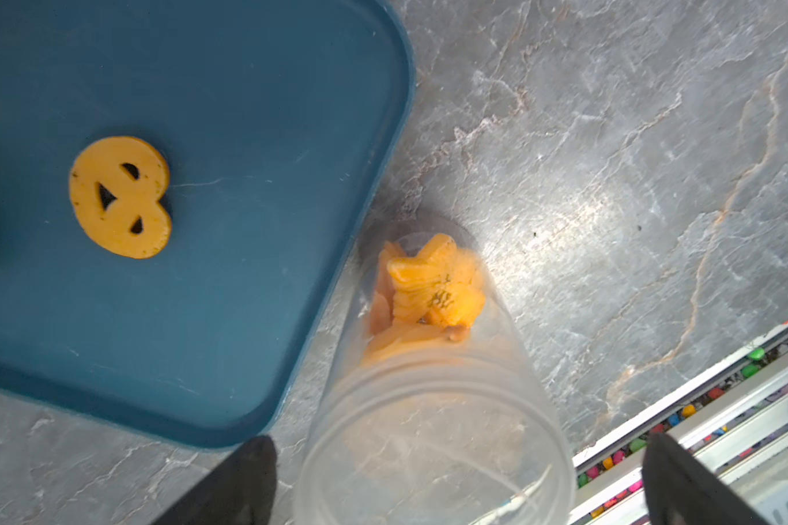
How far should I advance the hand so its fingertips are level with the tray at (85, 19)? Tell me briefly.
=> I'd say 10.8 cm.
Where is the tray at (85, 19) left-right relative to the gripper fingers, and how far? Tell me briefly.
=> It's 14.1 cm to the left.
How much up-down offset separates the tray at (85, 19) from the TCP's approach line in the tool frame? Tell me briefly.
=> Just 9.1 cm up.
